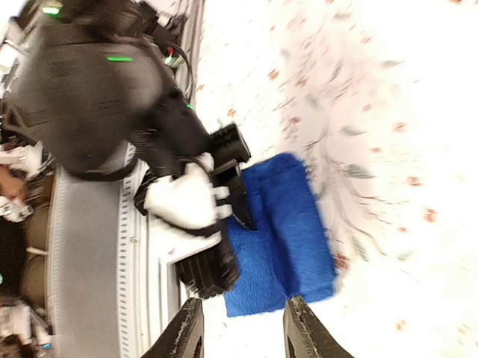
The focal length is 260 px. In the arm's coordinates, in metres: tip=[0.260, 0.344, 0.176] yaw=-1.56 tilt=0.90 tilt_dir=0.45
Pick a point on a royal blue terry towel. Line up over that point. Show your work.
Royal blue terry towel: at (284, 257)
Spot straight below the gripper: (318, 279)
Offset right in the picture ~ -0.032 m
Offset up in the picture ~ 0.023 m
Picture right, in the arm's axes = (cos(yaw), sin(yaw)) = (cos(-1.56), sin(-1.56)) = (0.011, -1.000)
Picture up, in the arm's axes = (-sin(yaw), cos(yaw)) = (1.000, 0.011)
Move = offset right * picture right + offset up * picture up = -0.032 * (0.011, -1.000) + 0.023 * (1.000, 0.011) = (0.023, 0.032) m
Target = tip + move = (0.260, 0.344) + (0.023, 0.032) = (0.283, 0.376) m
Distance to move = sqrt(0.023**2 + 0.032**2) = 0.039 m
Already lined up (within 0.02 m)? 0.039 >= 0.02, so no
